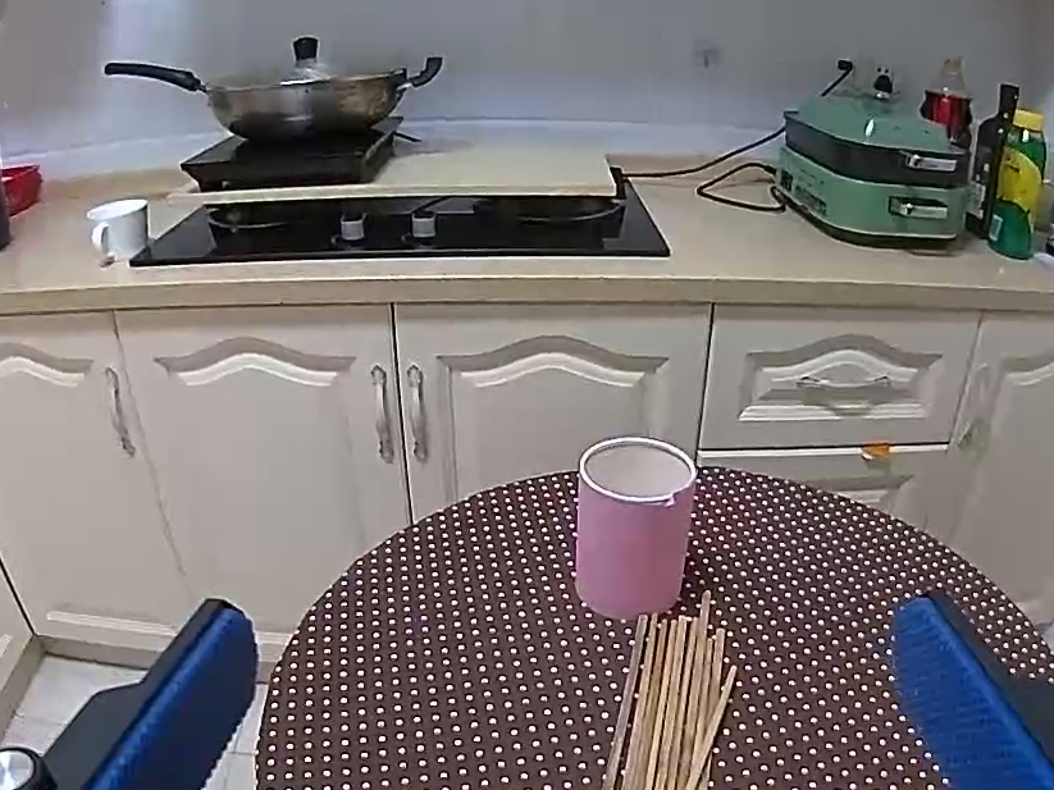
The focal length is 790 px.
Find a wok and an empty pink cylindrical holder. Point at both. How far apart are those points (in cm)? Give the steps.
Wok: at (301, 95), depth ≈ 103.5 cm
Empty pink cylindrical holder: at (634, 529), depth ≈ 53.3 cm
Difference in the image plane ≈ 66.6 cm
Depth difference = 103.5 - 53.3 = 50.2 cm
Total distance = sqrt(difference in the image plane^2 + depth difference^2) = sqrt(66.6^2 + 50.2^2) = 83.4 cm
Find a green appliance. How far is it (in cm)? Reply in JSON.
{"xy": [877, 185], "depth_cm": 108.0}
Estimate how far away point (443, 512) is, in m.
0.678
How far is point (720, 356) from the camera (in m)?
1.043
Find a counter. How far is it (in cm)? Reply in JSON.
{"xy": [698, 274], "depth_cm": 99.1}
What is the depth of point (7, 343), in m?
0.968
